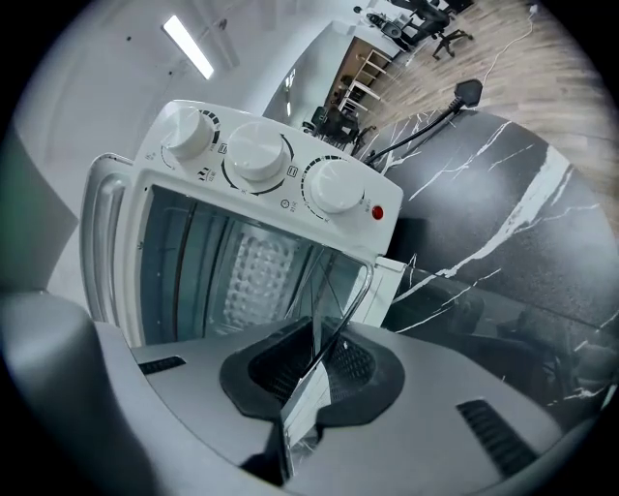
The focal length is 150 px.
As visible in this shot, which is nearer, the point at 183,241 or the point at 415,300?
the point at 415,300

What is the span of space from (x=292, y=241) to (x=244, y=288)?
0.168m

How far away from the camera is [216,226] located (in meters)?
0.252

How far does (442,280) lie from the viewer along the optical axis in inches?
3.50

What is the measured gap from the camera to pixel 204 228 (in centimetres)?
24.3

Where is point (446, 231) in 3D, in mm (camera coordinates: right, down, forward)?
(108, -13, 97)

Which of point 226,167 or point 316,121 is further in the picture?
point 316,121

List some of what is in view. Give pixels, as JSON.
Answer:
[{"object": "wire rack", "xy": [364, 291]}, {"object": "black marbled table", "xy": [504, 223]}]

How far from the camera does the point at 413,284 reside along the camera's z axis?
11.3cm

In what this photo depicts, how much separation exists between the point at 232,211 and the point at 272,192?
3.5cm

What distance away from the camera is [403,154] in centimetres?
17.5

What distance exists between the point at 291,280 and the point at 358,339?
0.301 metres

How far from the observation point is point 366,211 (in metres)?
0.116

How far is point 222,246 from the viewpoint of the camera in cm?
27.5

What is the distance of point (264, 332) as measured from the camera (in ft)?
0.252

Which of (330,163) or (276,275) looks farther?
(276,275)

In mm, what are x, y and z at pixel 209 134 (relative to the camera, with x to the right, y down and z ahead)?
(-77, -81, 76)

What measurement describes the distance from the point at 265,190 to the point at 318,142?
0.056 m
